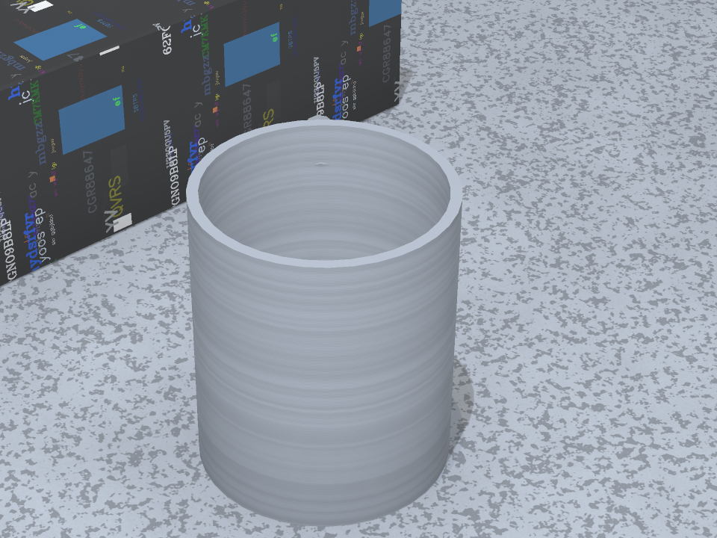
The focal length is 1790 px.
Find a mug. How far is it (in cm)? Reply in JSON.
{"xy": [321, 337], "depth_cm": 43.0}
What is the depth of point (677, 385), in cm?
51.5
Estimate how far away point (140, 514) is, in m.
0.468
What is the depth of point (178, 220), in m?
0.583
